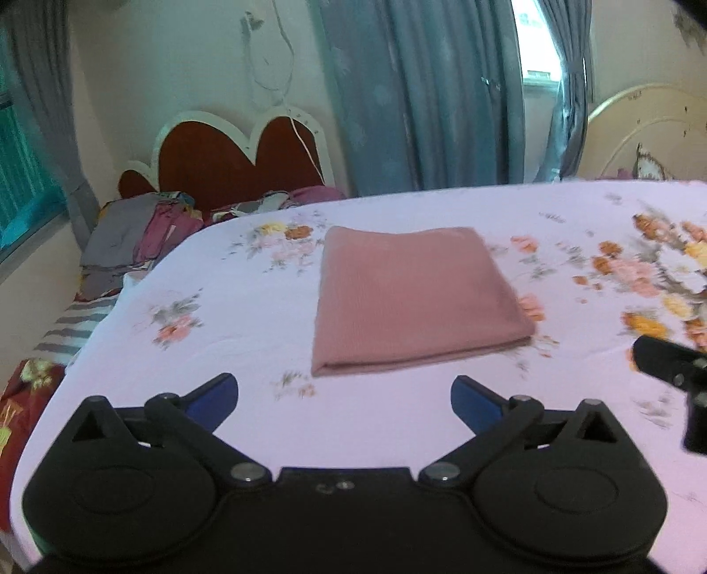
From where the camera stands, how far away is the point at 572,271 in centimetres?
39.1

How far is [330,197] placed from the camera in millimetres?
1505

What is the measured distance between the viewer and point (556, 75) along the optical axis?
3.421 ft

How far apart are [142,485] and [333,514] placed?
3.9cm

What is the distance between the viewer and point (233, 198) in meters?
1.609

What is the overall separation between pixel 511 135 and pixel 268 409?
147.5cm

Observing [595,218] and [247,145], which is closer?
[595,218]

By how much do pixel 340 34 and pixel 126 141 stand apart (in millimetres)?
1335

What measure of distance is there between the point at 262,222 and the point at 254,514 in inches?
27.93

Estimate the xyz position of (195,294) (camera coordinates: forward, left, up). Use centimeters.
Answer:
(50.8, 24.7, 0.7)

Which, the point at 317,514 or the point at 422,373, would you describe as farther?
the point at 422,373

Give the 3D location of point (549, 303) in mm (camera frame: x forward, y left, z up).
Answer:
(356, -258, -6)

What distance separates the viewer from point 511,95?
1082 mm

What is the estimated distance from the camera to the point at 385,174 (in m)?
1.446

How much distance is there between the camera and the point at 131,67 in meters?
1.167

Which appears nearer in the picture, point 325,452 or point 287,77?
point 325,452

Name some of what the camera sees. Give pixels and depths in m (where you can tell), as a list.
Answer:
- blue curtains (416,93): 1.189 m
- window (537,49)
- bed sheet (248,318): 0.433 m

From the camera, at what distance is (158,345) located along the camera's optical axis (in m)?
0.419
